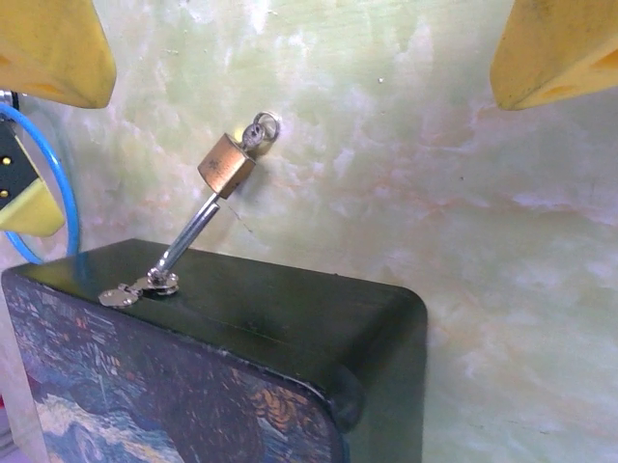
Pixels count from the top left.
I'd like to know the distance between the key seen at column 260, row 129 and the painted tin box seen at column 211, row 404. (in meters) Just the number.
0.136
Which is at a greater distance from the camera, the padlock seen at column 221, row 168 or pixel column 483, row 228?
padlock seen at column 221, row 168
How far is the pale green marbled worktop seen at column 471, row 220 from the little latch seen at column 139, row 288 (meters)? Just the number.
0.152
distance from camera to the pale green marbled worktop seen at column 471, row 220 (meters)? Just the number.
0.156
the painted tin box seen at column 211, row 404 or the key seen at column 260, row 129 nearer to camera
painted tin box
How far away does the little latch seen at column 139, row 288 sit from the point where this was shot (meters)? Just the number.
0.178
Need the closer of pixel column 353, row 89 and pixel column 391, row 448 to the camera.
pixel column 391, row 448
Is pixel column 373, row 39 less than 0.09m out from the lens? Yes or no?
no
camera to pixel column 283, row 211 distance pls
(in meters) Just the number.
0.209
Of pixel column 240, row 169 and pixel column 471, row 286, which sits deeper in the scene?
pixel column 240, row 169
